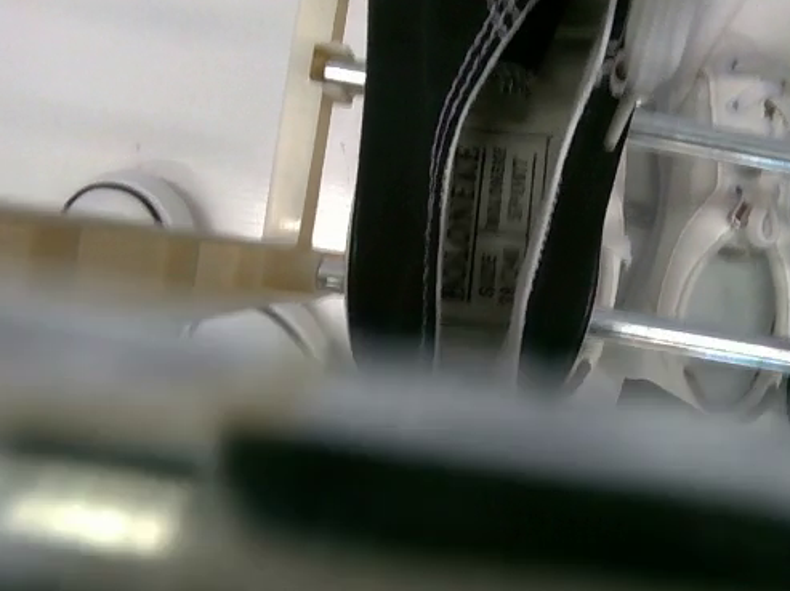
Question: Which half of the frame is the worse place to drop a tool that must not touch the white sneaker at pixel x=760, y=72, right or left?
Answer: right

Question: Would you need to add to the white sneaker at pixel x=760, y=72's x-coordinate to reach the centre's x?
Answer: no

